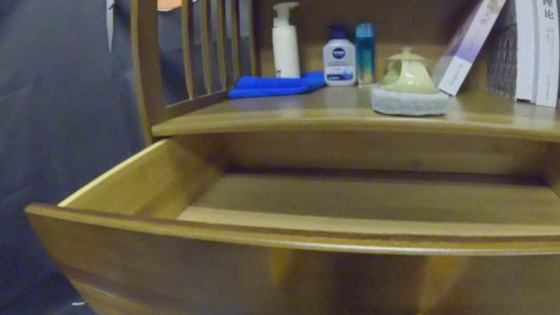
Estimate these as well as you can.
How far away from the viewer does the spot at pixel (146, 95) sit in m? Return JSON. Answer: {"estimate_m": 0.341}
Give the depth of the folded blue cloth @ (275, 83) relative to the camera. (Unit: m) Return JSON. Answer: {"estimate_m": 0.506}
Looking at this photo, what's the depth of the spot at pixel (149, 50) in m? Return JSON. Answer: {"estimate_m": 0.340}
Is the spot at pixel (349, 52) more in the foreground than the spot at pixel (323, 270)? Return JSON. Answer: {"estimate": false}
